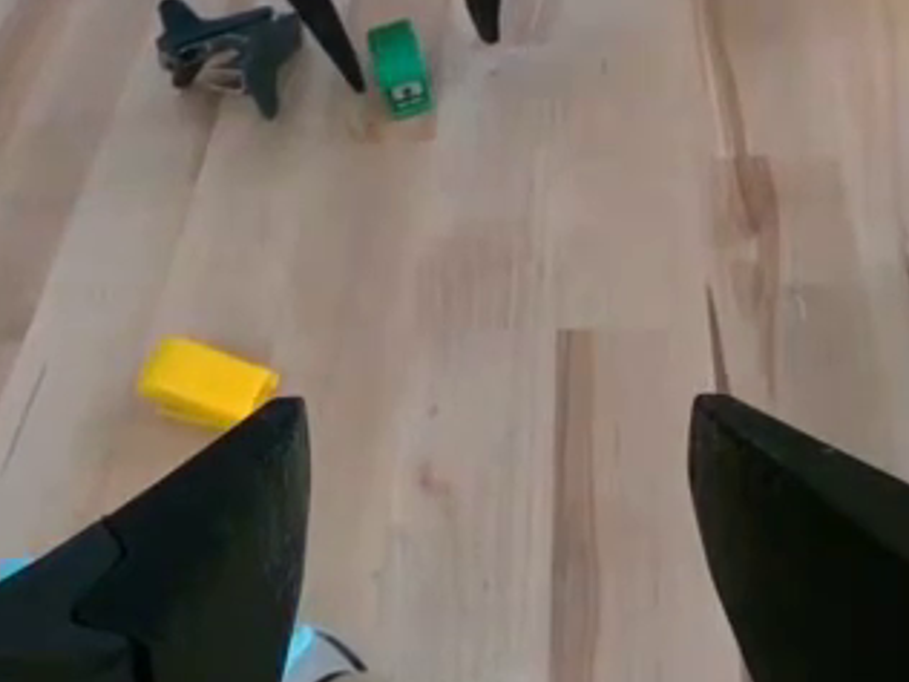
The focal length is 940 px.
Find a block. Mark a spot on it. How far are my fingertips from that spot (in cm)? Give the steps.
Where the fingertips would meet: pixel (521, 448), depth ~ 10.9 cm
Block: pixel (398, 70), depth ~ 33.0 cm
Ahead = object depth - fingertip depth = 33.0 - 10.9 = 22.1 cm
Right of the fingertips ~ -2.2 cm
Down from the fingertips ~ -9.5 cm
Straight-line distance = sqrt(ahead**2 + right**2 + down**2) = sqrt(22.1**2 + (-2.2)**2 + (-9.5)**2) = 24.2 cm
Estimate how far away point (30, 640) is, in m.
0.06
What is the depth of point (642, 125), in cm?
31.6
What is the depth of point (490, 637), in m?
0.23
